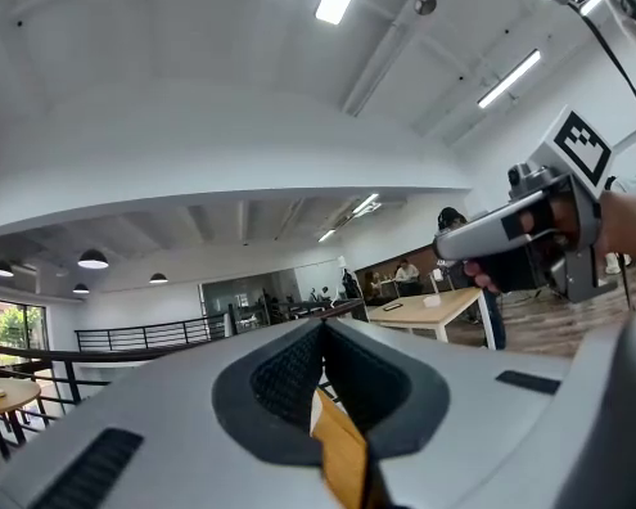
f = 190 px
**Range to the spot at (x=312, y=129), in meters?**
2.107 meters from the camera.

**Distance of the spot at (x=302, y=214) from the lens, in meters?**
The depth is 5.866 meters.

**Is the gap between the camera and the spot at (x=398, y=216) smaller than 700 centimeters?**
Yes

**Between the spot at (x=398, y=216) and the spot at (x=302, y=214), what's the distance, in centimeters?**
Straight line: 294.7 centimeters.

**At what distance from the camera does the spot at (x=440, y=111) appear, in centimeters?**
Approximately 260.5 centimeters.

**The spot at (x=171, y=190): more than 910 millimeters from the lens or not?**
Yes

